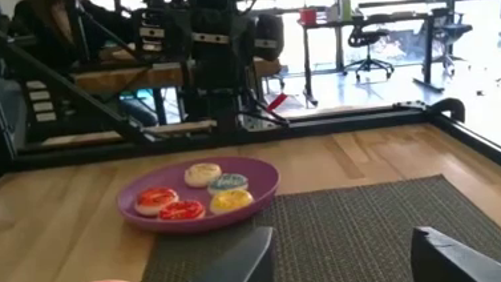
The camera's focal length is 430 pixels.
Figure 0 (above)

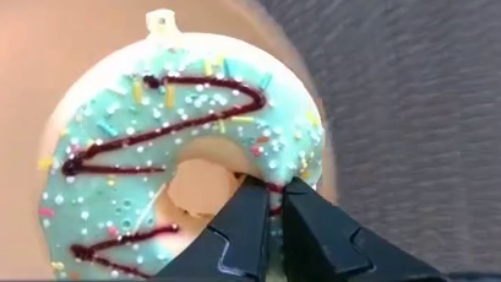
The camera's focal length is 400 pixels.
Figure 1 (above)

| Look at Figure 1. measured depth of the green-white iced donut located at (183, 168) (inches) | 4 |
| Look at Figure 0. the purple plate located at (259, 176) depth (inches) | 23 |
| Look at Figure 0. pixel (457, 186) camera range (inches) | 20 |
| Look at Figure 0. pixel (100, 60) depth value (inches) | 69 |
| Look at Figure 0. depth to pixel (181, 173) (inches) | 24 |
